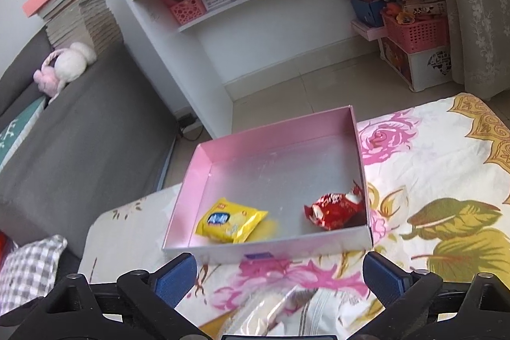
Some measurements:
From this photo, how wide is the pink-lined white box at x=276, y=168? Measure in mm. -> 259 millimeters.
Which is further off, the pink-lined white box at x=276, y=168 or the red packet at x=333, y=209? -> The pink-lined white box.
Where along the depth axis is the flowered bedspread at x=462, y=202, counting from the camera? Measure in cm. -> 28.3 centimeters.
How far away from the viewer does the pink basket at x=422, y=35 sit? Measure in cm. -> 74.1 centimeters.
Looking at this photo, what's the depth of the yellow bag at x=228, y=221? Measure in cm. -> 36.0 centimeters.
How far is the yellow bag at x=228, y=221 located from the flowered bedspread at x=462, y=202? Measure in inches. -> 11.0 inches.
